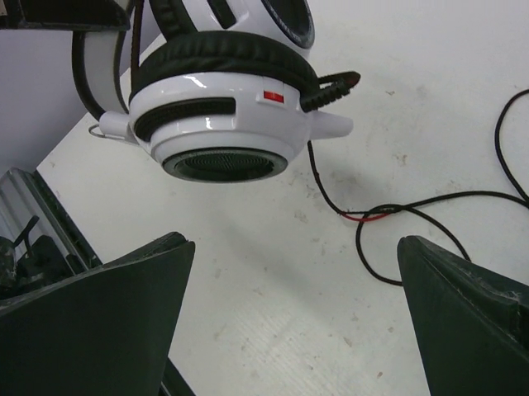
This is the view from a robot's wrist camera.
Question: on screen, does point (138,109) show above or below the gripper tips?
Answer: above

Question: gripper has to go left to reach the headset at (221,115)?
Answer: yes

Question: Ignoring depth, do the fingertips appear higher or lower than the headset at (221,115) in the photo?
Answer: lower

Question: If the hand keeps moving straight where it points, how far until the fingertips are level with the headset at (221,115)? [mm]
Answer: about 49 mm

